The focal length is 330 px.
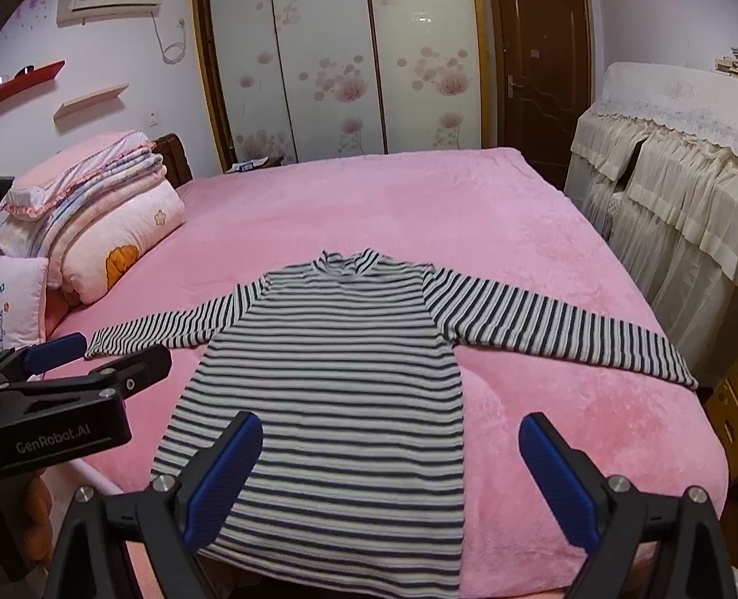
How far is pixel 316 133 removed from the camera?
2261 mm

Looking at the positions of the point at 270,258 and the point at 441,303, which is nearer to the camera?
the point at 441,303

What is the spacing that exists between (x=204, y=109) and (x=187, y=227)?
1703 millimetres

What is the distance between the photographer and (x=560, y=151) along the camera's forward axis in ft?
8.06

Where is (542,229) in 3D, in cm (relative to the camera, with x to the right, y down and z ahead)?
(43.0, -18.3, 72.0)

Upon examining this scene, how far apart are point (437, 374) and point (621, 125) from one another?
5.363 feet

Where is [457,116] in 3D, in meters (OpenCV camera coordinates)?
(0.605, -1.321, 2.001)

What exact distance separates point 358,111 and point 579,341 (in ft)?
7.38

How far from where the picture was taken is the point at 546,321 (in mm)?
481

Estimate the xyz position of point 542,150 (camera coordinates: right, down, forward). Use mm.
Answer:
(1578, -1430, 2502)

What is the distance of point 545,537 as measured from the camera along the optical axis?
9.38 inches

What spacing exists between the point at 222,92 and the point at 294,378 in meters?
2.74

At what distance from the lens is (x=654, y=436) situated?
0.908 feet

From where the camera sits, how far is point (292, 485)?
0.33 m

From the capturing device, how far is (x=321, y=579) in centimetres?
25.9

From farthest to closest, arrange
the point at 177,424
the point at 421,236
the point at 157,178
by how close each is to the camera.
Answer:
the point at 157,178 → the point at 421,236 → the point at 177,424

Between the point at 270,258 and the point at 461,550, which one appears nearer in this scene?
the point at 461,550

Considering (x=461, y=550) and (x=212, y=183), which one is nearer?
(x=461, y=550)

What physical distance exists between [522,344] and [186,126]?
2.64 meters

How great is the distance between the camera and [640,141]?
0.93m

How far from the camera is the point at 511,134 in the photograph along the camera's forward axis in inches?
98.12

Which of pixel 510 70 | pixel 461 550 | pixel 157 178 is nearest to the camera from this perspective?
pixel 461 550

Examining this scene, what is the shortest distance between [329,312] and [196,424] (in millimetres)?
299
